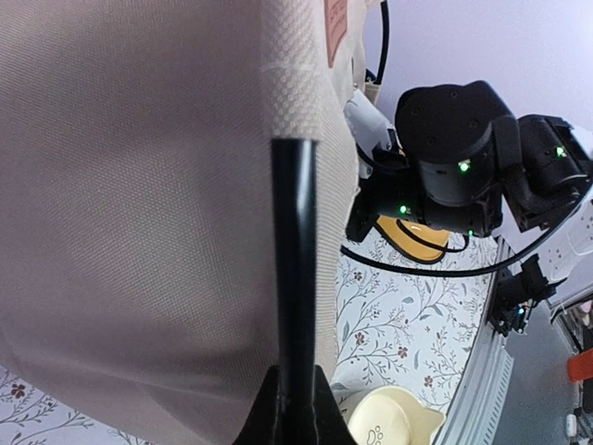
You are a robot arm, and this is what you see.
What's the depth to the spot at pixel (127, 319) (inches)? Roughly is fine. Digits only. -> 3
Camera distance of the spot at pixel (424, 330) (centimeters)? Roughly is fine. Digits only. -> 42
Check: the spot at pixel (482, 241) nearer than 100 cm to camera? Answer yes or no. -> yes
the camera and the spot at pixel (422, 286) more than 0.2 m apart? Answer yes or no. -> yes
